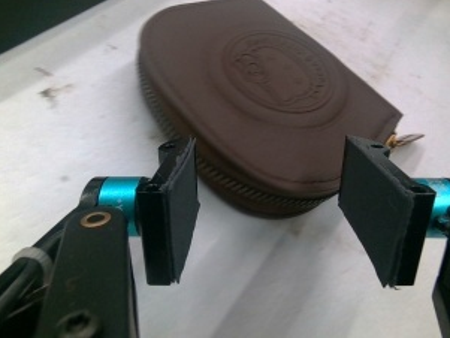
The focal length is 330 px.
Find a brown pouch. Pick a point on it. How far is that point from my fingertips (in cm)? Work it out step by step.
Where the fingertips would meet: pixel (268, 180), depth ≈ 11.4 cm
Brown pouch: pixel (248, 87), depth ≈ 12.7 cm
Forward = object depth - fingertip depth = 12.7 - 11.4 = 1.3 cm
Right of the fingertips ≈ -0.6 cm
Down from the fingertips ≈ -3.5 cm
Straight-line distance = √(forward² + right² + down²) = √(1.3² + (-0.6)² + (-3.5)²) = 3.8 cm
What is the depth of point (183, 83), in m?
0.122
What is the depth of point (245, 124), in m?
0.118
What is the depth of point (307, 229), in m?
0.130
